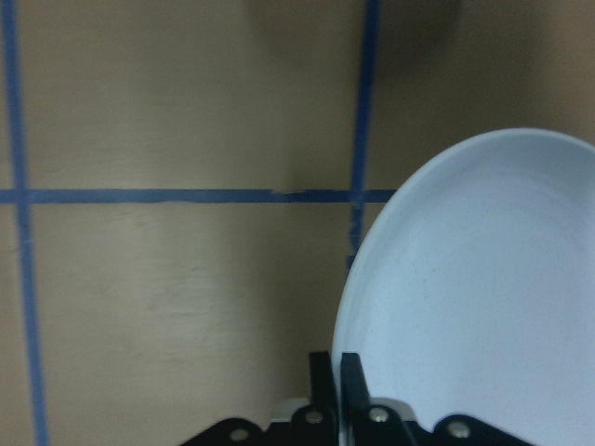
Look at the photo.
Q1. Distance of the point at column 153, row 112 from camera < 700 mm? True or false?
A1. True.

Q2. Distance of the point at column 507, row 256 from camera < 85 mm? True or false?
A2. False.

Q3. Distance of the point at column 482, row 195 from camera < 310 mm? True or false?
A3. True.

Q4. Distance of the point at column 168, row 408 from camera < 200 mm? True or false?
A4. False.

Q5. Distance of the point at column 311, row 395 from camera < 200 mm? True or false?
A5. True.

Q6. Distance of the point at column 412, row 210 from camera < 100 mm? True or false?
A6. False.

